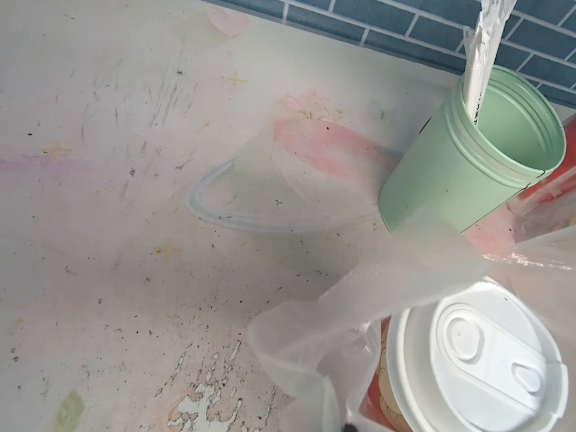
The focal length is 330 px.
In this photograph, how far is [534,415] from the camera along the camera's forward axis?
0.351 ft

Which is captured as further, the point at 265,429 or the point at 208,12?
the point at 208,12

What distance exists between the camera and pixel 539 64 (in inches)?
20.85

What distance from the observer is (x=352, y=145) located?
1.379 feet

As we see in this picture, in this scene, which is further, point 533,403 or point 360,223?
point 360,223

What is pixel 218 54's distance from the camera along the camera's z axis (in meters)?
0.44

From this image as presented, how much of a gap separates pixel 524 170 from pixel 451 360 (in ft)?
0.64

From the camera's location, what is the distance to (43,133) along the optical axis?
13.91 inches

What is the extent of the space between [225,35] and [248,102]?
0.10m

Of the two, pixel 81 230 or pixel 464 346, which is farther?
pixel 81 230

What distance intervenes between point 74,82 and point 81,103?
0.03 m

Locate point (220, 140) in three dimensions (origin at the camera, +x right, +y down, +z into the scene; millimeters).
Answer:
(-69, -75, 386)

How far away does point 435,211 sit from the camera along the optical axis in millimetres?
307

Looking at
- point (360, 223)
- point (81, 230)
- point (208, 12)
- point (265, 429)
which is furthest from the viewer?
point (208, 12)

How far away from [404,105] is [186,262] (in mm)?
352

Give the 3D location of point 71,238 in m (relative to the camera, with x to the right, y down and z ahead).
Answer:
(-0.179, 0.020, 0.316)

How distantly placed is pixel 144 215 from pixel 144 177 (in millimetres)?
38

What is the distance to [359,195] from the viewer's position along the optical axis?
1.279ft

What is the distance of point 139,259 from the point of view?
1.040ft

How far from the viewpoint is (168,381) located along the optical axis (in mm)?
279

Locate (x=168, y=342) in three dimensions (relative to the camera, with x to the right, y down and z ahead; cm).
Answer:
(-9.7, 10.0, 29.2)

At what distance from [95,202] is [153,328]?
0.399ft

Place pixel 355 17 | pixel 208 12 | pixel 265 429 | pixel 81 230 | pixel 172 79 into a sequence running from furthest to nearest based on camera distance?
1. pixel 355 17
2. pixel 208 12
3. pixel 172 79
4. pixel 81 230
5. pixel 265 429
